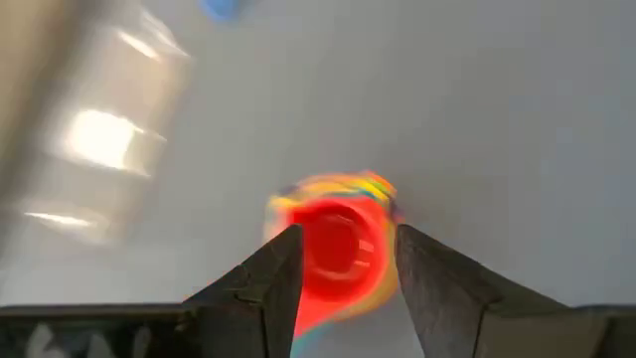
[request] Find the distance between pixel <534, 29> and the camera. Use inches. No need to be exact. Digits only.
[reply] 10
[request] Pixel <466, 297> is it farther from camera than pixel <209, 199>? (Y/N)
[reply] N.
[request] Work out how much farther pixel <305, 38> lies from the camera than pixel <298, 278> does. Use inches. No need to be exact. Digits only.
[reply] 7
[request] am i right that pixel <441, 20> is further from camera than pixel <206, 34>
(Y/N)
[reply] N.
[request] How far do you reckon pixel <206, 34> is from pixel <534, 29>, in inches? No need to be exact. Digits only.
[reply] 11
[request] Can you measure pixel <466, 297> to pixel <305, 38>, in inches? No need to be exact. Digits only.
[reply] 11
